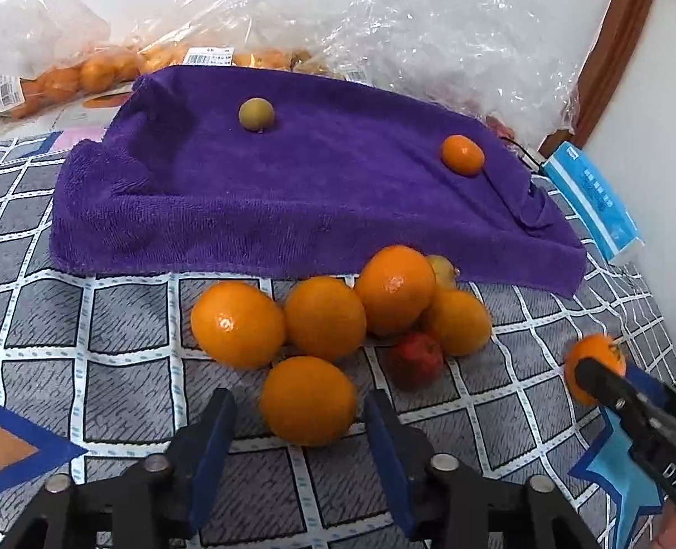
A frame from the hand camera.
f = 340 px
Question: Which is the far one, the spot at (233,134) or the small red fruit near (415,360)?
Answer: The spot at (233,134), I'd say.

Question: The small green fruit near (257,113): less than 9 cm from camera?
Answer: no

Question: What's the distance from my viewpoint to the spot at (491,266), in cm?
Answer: It's about 19.9 cm away.

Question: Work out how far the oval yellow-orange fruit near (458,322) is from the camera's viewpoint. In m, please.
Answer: 0.149 m from the camera.

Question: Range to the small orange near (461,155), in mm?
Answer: 283 mm from the camera.

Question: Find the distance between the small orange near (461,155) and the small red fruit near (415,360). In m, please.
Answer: 0.219 m

